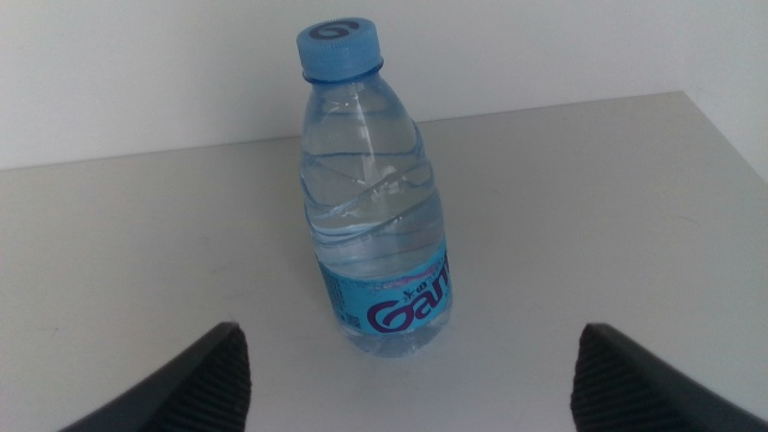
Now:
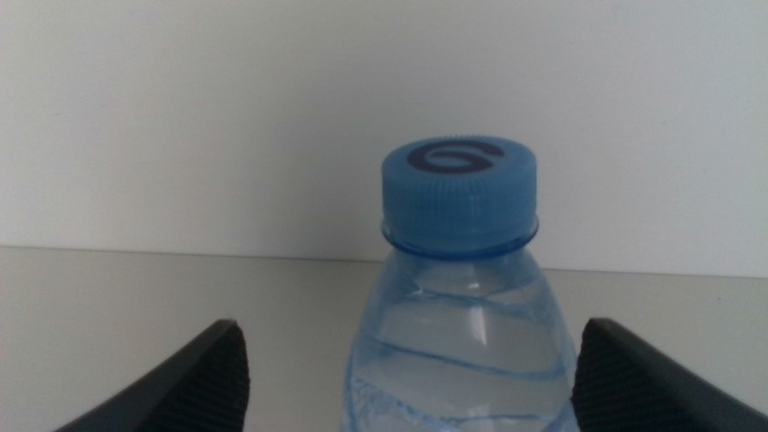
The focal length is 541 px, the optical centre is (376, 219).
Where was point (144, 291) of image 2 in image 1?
[133, 180]
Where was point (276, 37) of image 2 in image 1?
out of view
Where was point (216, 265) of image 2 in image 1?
[183, 155]
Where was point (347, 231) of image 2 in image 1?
[278, 113]
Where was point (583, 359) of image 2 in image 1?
on the gripper
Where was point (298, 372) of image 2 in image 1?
[260, 209]
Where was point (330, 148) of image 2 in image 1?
[254, 50]
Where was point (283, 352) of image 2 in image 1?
[247, 199]
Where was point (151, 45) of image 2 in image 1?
out of view
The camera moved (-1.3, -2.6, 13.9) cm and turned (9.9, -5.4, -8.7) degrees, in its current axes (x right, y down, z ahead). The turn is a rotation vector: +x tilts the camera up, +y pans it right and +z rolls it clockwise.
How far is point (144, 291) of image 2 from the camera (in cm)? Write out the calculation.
Same point in image 1: (133, 180)
Lens distortion: small
Without the rotation = (133, 180) rotated by (-9.9, 5.4, 8.7) degrees = (194, 242)
Shift in x = 194 - 144 = 50 px
Pixels from centre = 194 - 376 = -182 px
Depth = (focal length × move right - pixels from centre × move ahead) / shift = (541 × (-1.3) - (-182) × 13.9) / 50 = (-703.3 - (-2529.8)) / 50 = 1826.5 / 50 = 36.5 cm
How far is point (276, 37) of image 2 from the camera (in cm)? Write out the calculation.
Same point in image 1: out of view, so can't triangulate
Depth ≈ 31.1 cm
